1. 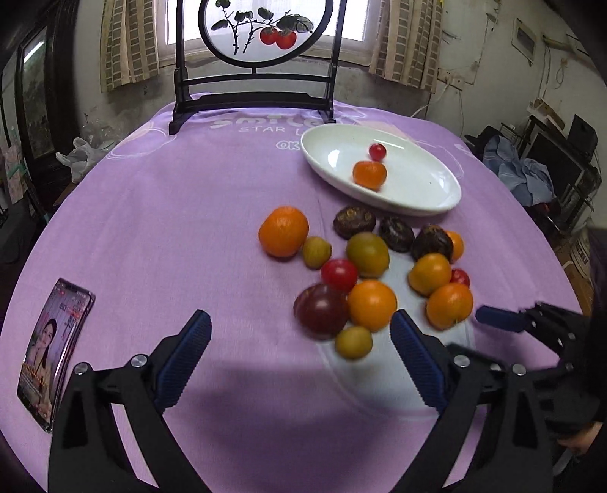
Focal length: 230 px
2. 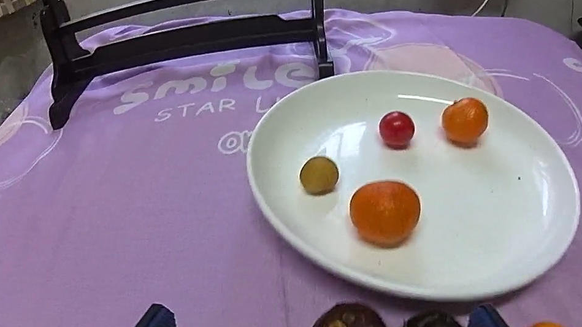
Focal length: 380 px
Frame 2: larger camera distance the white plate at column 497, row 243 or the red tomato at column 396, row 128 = red tomato
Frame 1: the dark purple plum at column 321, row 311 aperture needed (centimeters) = 3.8
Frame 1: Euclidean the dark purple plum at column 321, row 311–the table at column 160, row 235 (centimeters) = 18.2
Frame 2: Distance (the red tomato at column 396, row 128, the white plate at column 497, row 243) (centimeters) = 12.3
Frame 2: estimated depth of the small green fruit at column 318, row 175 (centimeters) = 26.3
